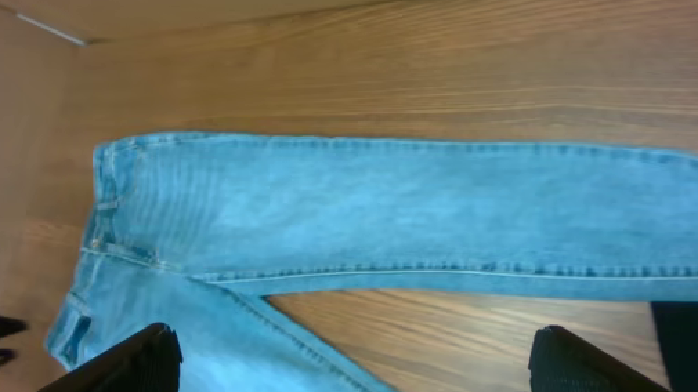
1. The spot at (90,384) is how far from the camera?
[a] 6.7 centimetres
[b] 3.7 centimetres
a
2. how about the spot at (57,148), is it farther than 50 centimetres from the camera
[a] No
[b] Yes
b
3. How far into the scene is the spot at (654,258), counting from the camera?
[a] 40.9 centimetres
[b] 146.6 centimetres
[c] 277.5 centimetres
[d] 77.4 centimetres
a
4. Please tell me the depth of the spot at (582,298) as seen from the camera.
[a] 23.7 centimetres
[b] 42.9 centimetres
b
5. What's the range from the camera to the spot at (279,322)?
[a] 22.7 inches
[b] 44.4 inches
a
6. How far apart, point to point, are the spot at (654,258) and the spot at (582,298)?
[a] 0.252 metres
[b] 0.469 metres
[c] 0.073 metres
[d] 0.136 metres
c
